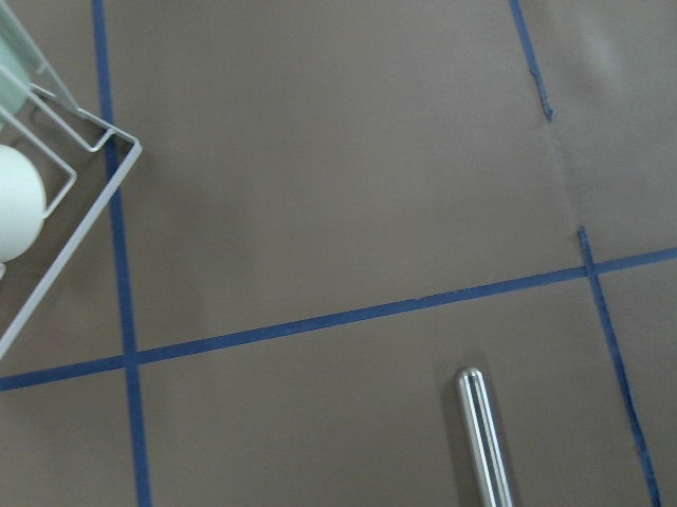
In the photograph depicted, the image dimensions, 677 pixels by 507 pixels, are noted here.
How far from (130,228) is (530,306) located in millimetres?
346

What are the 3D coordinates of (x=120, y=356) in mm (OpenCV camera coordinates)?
(-169, 77, 379)

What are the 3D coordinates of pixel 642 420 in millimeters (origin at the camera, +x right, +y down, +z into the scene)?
(264, 143, 426)

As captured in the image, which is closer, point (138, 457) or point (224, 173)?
point (138, 457)

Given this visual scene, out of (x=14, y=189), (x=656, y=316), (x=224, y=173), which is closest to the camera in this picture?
(x=14, y=189)

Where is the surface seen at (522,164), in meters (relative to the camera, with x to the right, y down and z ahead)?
(0.172, -0.087, 0.463)

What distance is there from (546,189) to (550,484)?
25.8cm

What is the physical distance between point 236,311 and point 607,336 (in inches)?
12.82

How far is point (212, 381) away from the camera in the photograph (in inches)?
15.13

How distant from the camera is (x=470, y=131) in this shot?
0.463 m

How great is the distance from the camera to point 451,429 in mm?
402

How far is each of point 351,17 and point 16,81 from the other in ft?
0.974

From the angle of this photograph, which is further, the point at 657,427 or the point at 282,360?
the point at 657,427

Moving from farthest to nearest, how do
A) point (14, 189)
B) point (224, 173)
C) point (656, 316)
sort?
point (656, 316)
point (224, 173)
point (14, 189)

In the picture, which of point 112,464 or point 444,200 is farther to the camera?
point 444,200

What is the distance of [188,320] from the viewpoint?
0.392 metres

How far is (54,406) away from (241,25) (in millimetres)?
357

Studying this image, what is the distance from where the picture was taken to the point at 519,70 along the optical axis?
485 millimetres

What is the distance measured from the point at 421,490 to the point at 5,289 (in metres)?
0.359

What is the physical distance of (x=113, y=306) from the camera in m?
0.386

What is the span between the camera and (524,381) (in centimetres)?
41.8

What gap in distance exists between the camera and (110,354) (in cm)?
37.8

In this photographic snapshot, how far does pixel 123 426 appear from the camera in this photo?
36.9cm
